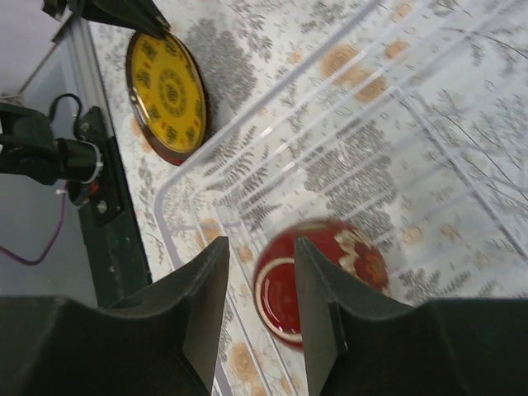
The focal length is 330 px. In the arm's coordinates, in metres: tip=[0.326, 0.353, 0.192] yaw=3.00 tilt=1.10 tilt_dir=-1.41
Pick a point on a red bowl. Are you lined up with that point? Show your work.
Red bowl: pixel (350, 257)
Going straight down, the gripper lands at: (336, 245)
Gap right in the picture ~ 0.009 m
Gap up in the picture ~ -0.009 m
Picture right, in the arm's axes = (cos(yaw), sin(yaw)) = (cos(3.00), sin(3.00)) = (-0.990, 0.141)
Picture up, in the arm's axes = (-sin(yaw), cos(yaw)) = (-0.141, -0.990)
Move = gap right * picture right + gap up * picture up = 0.009 * (-0.990, 0.141) + (-0.009) * (-0.141, -0.990) = (-0.008, 0.010) m
New position = tip + move = (0.326, 0.353) + (-0.008, 0.010) = (0.318, 0.363) m
Length of the move = sqrt((-0.008)**2 + 0.010**2) = 0.013 m
Lined up (within 0.02 m)? 0.013 < 0.02, so yes
